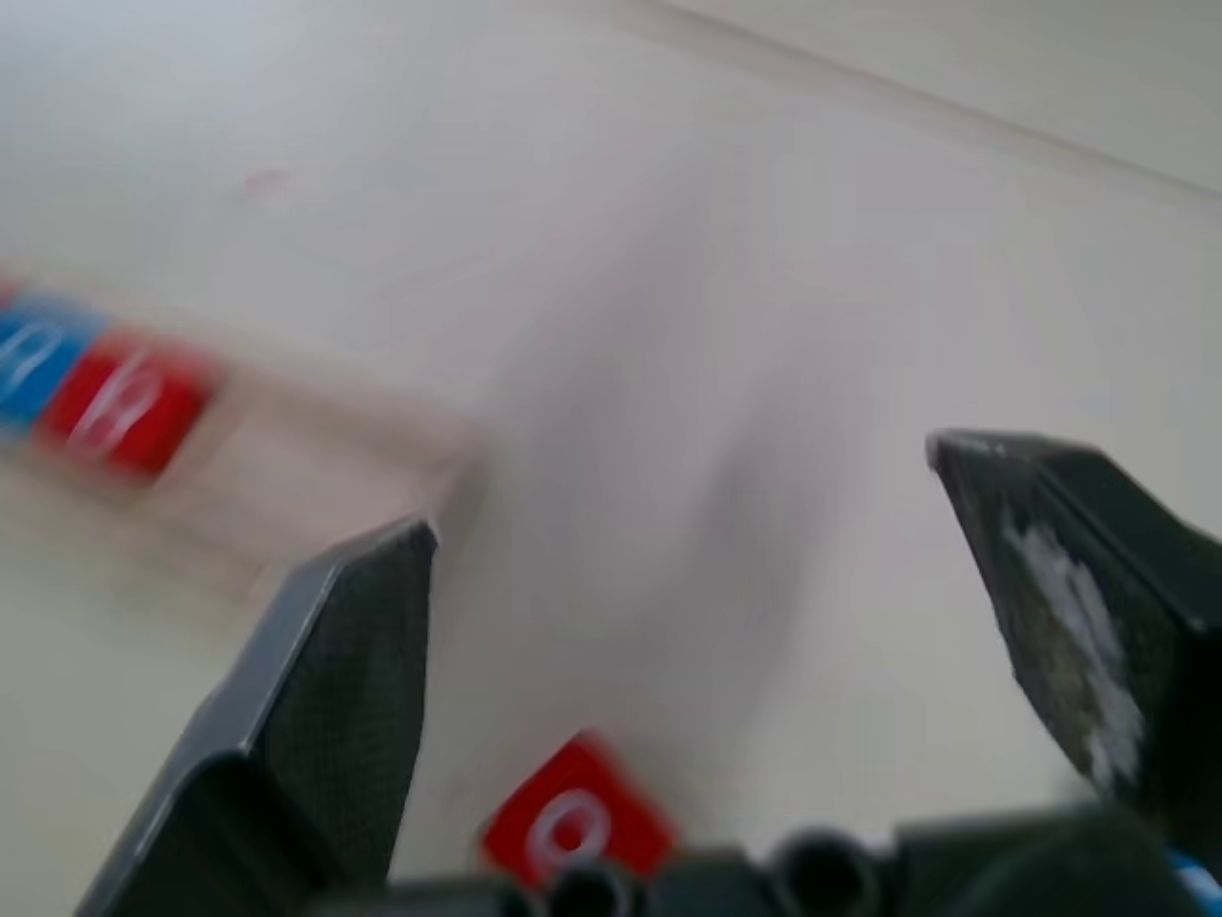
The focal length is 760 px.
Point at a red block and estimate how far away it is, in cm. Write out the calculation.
Pixel: (128, 402)
Opposite edges: (93, 460), (163, 344)
Size in pixels = sqrt((163 - 93)**2 + (460 - 344)**2) = 135 px
True size ~ 3.3 cm
Distance = focal length * true size / size in pixels = 760 * 3.3 / 135 = 18.6 cm
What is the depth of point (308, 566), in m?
0.079
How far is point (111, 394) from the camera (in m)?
0.177
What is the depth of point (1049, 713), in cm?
7.7
